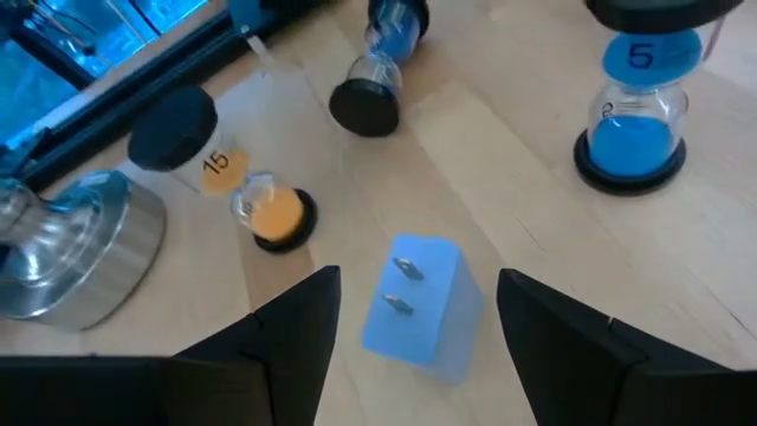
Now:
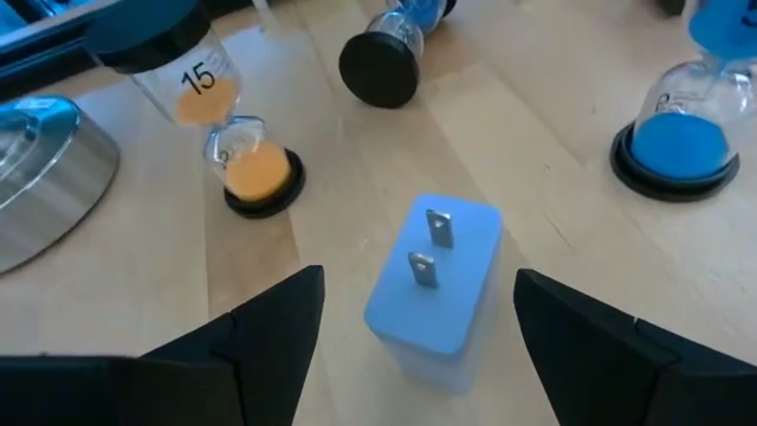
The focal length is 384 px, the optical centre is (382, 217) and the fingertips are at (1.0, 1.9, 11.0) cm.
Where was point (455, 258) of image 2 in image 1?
[424, 287]
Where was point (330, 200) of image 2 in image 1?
[339, 229]
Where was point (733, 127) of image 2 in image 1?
[671, 125]
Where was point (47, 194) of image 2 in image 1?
[119, 254]
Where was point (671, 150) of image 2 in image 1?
[623, 153]
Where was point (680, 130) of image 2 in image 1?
[628, 135]
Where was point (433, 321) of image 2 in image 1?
[410, 339]
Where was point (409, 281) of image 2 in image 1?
[390, 309]
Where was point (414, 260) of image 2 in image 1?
[387, 299]
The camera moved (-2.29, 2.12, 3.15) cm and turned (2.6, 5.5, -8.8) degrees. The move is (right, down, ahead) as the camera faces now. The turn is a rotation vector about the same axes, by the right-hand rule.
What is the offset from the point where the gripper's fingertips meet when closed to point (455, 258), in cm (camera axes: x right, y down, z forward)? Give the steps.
Same point in image 1: (424, 287)
Lens distortion: small
With the camera's turn undone = (424, 287) rotated by (-2.6, -5.5, 8.8) degrees = (375, 308)
Disparity in x = 375 - 455 = -80 px
Pixels from centre = 375 - 382 = -7 px
Depth = (focal length * move right - pixels from centre * move ahead) / disparity = (384 * (-2.29) - (-7) * 3.15) / (-80) = (-879.36 - (-22.05)) / (-80) = -857.31 / (-80) = 10.7 cm
Right of the camera = (x - centre x) * depth / focal length = (455 - 382) * 10.7 / 384 = 2.0 cm
Down from the camera = (y - centre y) * depth / focal length = (258 - 217) * 10.7 / 384 = 1.1 cm
Offset = (right, down, depth) - fingertips = (2.0, 1.1, 10.7) - (1.0, 1.9, 11.0) = (1.0, -0.8, -0.3) cm
Between the fingers? yes
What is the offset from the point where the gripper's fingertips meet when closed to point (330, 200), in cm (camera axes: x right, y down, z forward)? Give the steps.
Same point in image 1: (339, 229)
Lens distortion: small
With the camera's turn undone = (339, 229) rotated by (-2.6, -5.5, 8.8) degrees = (298, 237)
Disparity in y = 237 - 200 = 37 px
Pixels from centre = 237 - 217 = 20 px
Depth = (focal length * move down - pixels from centre * move ahead) / disparity = (384 * 2.12 - 20 * 3.15) / 37 = (814.08 - 63) / 37 = 751.08 / 37 = 20.3 cm
Right of the camera = (x - centre x) * depth / focal length = (330 - 382) * 20.3 / 384 = -2.7 cm
Down from the camera = (y - centre y) * depth / focal length = (200 - 217) * 20.3 / 384 = -0.9 cm
Offset = (right, down, depth) - fingertips = (-2.7, -0.9, 20.3) - (1.0, 1.9, 11.0) = (-3.7, -2.8, 9.3) cm
Between the fingers? no
